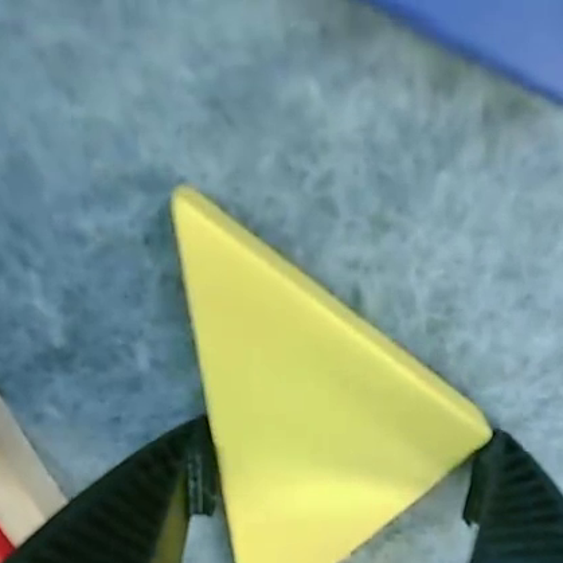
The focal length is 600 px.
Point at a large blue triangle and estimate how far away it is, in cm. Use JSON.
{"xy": [526, 39], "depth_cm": 7.6}
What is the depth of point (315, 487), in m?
0.11
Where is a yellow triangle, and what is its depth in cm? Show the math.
Pixel: (337, 430)
Endpoints: (208, 409), (428, 369)
Size in the image = sqrt((428 - 208)^2 + (409 - 369)^2) = 224 px
Real size ≈ 3.9 cm
Depth = focal length * real size / size in the image = 600 * 3.9 / 224 = 10.4 cm
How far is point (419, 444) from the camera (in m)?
0.11
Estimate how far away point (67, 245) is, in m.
0.10
